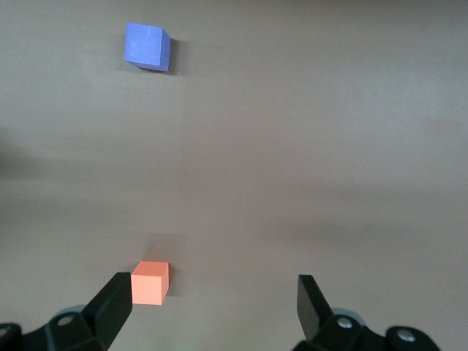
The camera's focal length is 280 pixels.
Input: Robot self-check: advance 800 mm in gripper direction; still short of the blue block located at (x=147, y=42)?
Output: No
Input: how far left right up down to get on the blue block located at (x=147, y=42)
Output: Left: 136 mm, up: 249 mm
